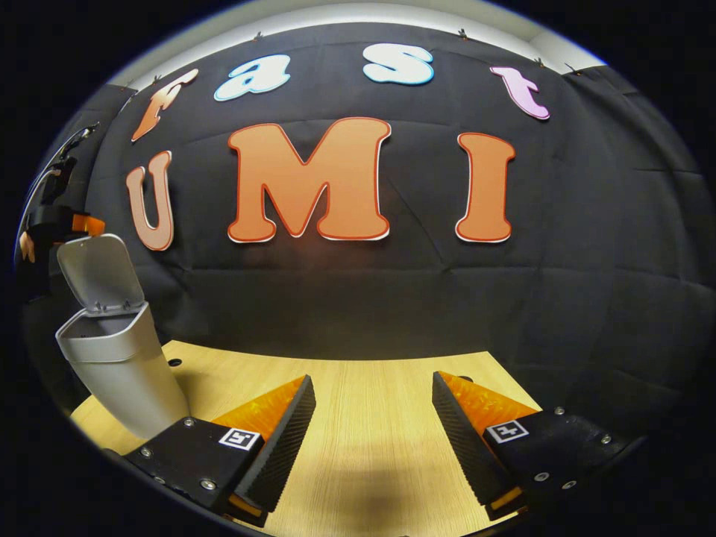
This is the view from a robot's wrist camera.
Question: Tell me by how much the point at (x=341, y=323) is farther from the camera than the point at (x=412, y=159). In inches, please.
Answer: approx. 4.8 in

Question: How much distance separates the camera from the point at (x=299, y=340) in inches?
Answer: approx. 22.5 in

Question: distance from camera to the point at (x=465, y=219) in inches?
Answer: approx. 18.2 in

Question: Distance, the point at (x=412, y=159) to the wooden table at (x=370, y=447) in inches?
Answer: approx. 24.5 in

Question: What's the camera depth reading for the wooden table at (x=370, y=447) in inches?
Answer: approx. 11.8 in

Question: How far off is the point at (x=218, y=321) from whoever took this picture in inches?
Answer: approx. 21.9 in

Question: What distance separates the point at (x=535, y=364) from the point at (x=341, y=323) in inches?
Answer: approx. 25.2 in

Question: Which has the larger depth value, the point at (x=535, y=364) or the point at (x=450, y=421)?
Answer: the point at (x=535, y=364)

